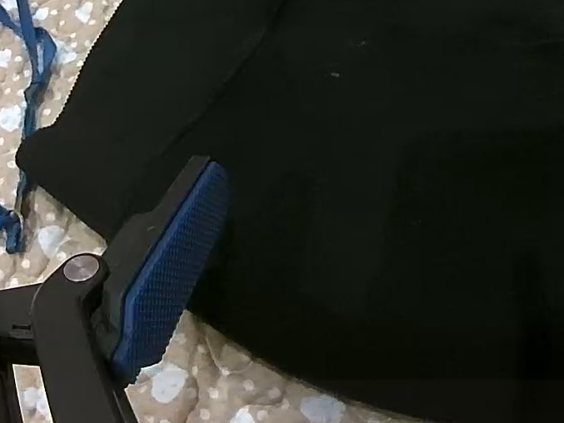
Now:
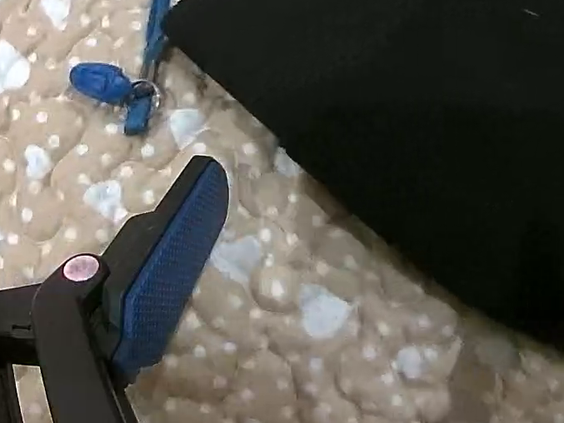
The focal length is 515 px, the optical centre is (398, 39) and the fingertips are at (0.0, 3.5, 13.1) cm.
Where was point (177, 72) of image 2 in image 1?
[41, 197]
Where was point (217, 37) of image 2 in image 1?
[62, 164]
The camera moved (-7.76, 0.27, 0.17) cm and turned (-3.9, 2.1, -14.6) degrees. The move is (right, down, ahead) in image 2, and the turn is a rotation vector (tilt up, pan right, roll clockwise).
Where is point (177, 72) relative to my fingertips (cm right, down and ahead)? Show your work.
Match in image 1: (41, 197)
Lens distortion: too large to triangulate
Depth by eye ~ 14.3 cm
Right of the camera ~ -6.6 cm
Down from the camera ~ 1.0 cm
From the fingertips = (right, down, depth) - fingertips = (-6.6, 1.0, 14.3) - (0.0, 3.5, 13.1) = (-6.6, -2.5, 1.2) cm
Between the fingers? no
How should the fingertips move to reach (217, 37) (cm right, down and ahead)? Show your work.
Match in image 1: (62, 164)
Lens distortion: too large to triangulate
Depth by eye ~ 14.7 cm
Right of the camera ~ -5.4 cm
Down from the camera ~ -0.1 cm
From the fingertips = (right, down, depth) - fingertips = (-5.4, -0.1, 14.7) - (0.0, 3.5, 13.1) = (-5.4, -3.6, 1.6) cm
Between the fingers? no
